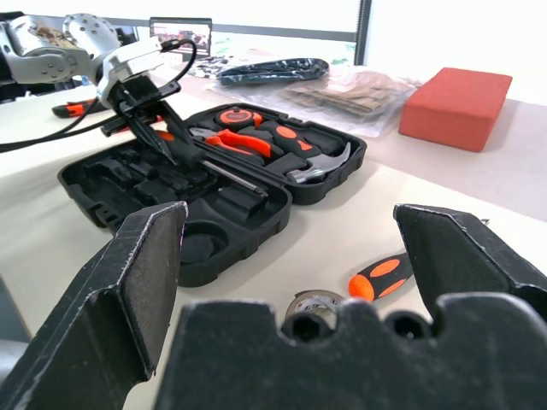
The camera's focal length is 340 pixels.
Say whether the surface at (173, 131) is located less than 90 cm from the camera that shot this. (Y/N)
Y
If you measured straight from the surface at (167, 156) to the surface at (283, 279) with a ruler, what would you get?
20.2 cm
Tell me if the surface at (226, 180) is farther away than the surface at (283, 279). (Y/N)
Y
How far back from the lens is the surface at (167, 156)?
37.9 cm
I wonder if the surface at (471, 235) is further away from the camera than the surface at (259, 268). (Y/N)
N
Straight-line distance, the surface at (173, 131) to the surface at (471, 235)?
35.4 cm
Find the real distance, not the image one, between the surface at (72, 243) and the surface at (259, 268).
18.0 cm
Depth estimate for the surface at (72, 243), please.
31.2 cm
